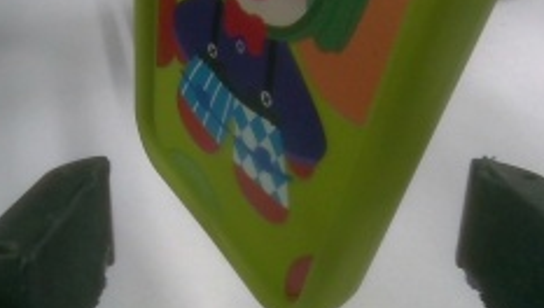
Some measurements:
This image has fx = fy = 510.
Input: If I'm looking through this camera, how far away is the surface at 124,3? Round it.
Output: Approx. 36 centimeters
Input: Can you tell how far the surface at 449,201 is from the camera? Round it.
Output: Approx. 23 centimeters
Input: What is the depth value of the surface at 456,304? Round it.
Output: Approx. 19 centimeters
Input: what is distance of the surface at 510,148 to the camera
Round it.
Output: Approx. 25 centimeters
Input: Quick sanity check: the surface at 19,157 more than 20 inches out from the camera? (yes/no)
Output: No
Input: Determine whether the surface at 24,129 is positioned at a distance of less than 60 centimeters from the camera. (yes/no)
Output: Yes
